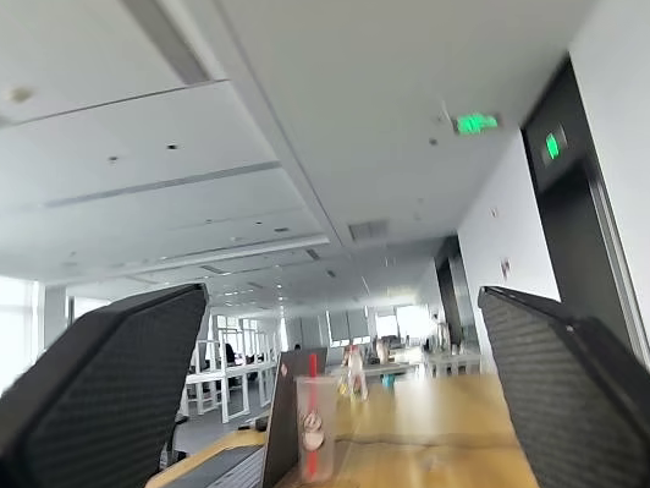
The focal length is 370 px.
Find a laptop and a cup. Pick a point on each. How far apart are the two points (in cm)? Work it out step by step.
Laptop: pixel (243, 473), depth: about 68.5 cm
Cup: pixel (317, 391), depth: about 66.2 cm
Offset across the image: about 20.9 cm
Depth offset = 68.5 - 66.2 = 2.3 cm
Straight-line distance = sqrt(offset across the image^2 + depth offset^2) = sqrt(20.9^2 + 2.3^2) = 21.0 cm
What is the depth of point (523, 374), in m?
0.076
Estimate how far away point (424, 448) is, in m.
0.726
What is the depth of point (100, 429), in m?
0.059
